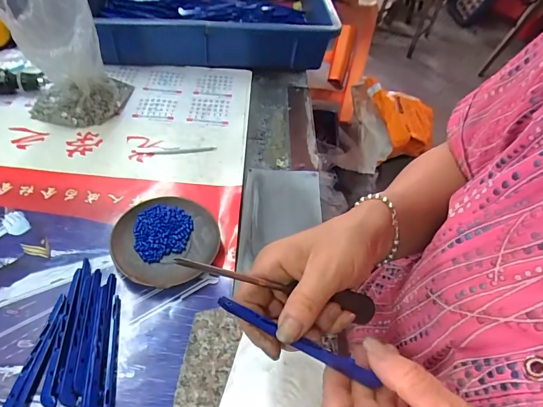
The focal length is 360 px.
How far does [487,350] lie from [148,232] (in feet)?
1.035

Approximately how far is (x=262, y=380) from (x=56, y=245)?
265mm

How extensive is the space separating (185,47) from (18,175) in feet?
1.097

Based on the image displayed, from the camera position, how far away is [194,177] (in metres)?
0.461

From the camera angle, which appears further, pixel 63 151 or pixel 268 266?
pixel 63 151

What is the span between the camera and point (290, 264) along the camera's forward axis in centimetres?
25.1

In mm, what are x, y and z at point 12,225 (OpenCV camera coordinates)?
(-295, 25, 375)

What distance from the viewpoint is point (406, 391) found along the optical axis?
0.203m

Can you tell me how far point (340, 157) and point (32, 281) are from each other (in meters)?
1.204

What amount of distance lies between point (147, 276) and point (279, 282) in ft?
0.529

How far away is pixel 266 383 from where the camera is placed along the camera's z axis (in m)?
0.282

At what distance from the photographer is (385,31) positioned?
94.88 inches

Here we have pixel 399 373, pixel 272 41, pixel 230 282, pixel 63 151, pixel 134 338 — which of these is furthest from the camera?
pixel 272 41

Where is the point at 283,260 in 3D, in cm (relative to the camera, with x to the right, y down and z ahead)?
(0.7, 4.0, 25.1)

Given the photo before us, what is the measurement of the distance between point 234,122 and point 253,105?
54 millimetres

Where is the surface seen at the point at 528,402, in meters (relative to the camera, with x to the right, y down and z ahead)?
(0.141, 0.111, 0.208)

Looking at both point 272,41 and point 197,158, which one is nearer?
point 197,158

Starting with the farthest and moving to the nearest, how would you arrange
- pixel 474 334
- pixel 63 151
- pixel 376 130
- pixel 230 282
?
pixel 376 130 → pixel 63 151 → pixel 230 282 → pixel 474 334

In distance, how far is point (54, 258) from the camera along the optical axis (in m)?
0.357

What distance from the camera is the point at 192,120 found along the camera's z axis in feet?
1.779

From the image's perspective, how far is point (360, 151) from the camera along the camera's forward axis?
1.436m

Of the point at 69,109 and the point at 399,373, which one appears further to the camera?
the point at 69,109

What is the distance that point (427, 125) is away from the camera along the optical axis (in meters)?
1.355
